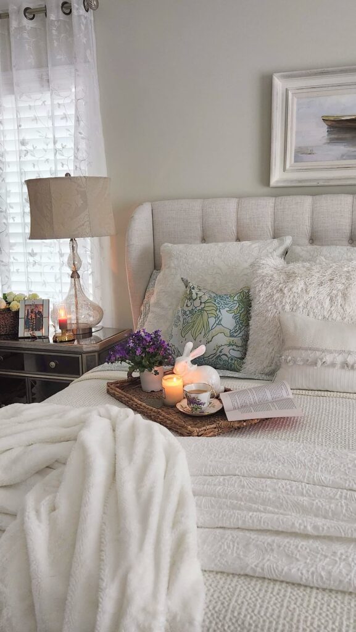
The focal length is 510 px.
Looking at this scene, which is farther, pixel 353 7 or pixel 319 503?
pixel 353 7

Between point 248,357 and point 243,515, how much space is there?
1083mm

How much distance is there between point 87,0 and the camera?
2797mm

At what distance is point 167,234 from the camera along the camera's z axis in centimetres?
284

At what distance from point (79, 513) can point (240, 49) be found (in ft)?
8.23

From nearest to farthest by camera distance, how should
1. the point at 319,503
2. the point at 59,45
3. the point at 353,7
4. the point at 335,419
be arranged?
the point at 319,503
the point at 335,419
the point at 353,7
the point at 59,45

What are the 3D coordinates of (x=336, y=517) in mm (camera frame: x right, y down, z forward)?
(312, 396, 1013)

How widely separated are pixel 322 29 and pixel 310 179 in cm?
72

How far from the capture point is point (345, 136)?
257 centimetres

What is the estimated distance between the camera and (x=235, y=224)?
2.72 meters

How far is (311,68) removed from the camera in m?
2.59

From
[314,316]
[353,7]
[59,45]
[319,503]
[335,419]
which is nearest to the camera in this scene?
[319,503]

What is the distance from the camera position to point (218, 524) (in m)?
1.03

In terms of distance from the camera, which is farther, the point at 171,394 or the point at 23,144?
the point at 23,144

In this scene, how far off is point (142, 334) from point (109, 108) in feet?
5.72

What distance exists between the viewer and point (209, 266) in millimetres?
2408

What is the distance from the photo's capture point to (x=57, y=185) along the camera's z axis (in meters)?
2.53

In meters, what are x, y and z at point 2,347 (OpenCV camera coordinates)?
(-0.96, 0.17, 2.81)

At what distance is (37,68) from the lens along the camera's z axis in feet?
10.0

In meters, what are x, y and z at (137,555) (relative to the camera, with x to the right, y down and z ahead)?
(-0.07, 0.42, 0.91)

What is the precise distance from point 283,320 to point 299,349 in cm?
14

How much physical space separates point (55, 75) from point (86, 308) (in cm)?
139
